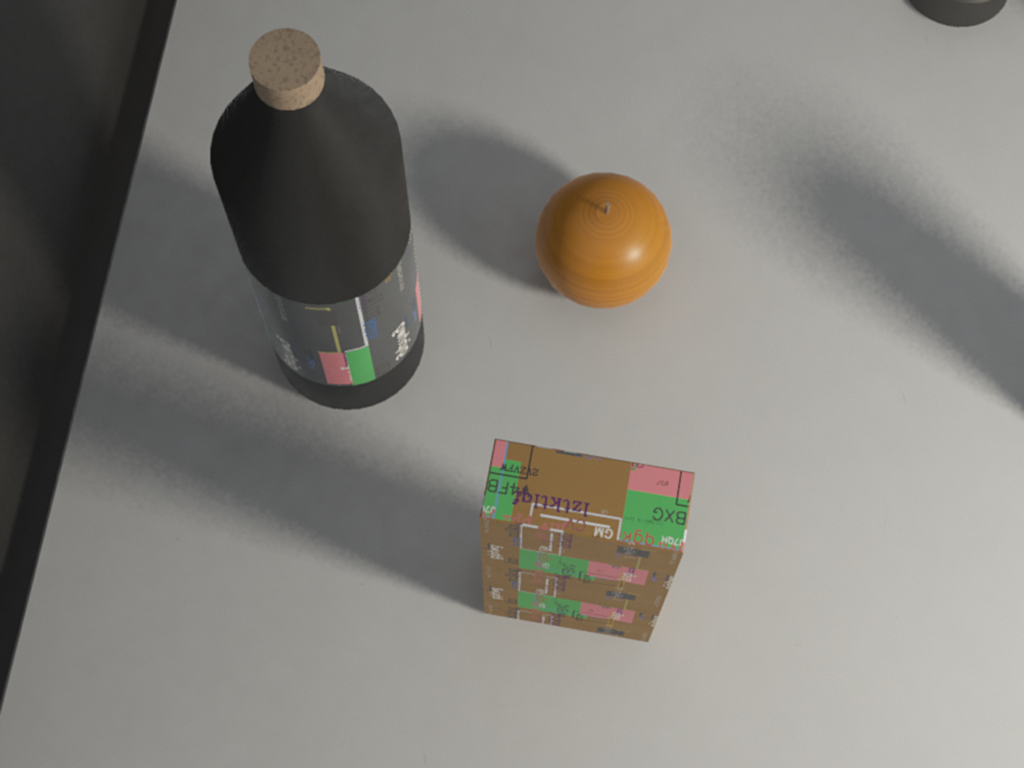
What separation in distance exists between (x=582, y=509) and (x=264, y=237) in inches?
7.48

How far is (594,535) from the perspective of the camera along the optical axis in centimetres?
73.9

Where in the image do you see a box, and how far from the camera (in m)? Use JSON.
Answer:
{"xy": [581, 538], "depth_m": 0.744}

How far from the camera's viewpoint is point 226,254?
100.0cm

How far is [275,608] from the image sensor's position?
36.42 inches

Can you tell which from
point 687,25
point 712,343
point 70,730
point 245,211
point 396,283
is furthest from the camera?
point 687,25

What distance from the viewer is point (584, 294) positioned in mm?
945

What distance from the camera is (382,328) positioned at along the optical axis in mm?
874

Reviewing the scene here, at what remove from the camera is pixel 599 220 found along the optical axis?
3.047ft

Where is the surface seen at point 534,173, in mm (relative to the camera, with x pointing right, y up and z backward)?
(14, 129, -1020)

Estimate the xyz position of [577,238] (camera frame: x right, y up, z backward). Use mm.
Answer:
(37, 81, -930)

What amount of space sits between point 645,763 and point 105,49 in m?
0.527

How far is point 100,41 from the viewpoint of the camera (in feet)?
3.259

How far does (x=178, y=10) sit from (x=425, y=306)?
26.0 cm

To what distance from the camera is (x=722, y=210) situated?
101.2 cm

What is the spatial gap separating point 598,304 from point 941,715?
0.295m

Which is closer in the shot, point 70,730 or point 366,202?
point 366,202

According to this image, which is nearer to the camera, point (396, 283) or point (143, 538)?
point (396, 283)
